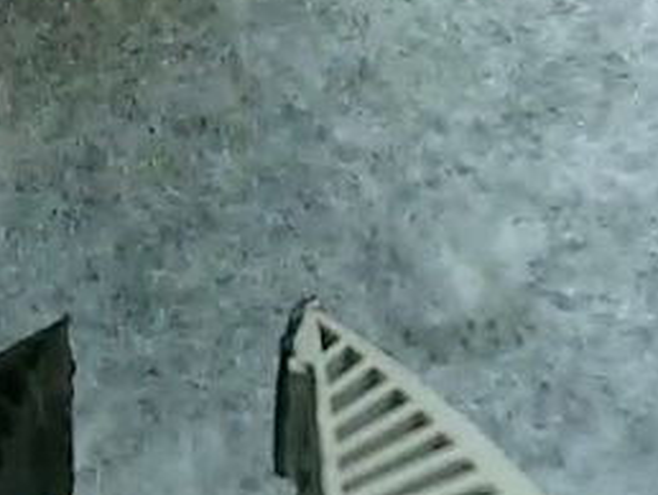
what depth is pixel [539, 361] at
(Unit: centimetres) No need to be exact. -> About 15 centimetres.
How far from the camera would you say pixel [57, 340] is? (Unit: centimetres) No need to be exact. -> 13 centimetres, roughly.
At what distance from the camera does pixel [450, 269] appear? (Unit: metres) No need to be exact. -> Pixel [450, 269] sits about 0.15 metres away.
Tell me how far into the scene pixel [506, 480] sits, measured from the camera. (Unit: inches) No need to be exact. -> 4 inches, roughly.
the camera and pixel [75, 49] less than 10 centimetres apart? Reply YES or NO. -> NO
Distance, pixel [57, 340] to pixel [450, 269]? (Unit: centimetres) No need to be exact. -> The distance is about 5 centimetres.
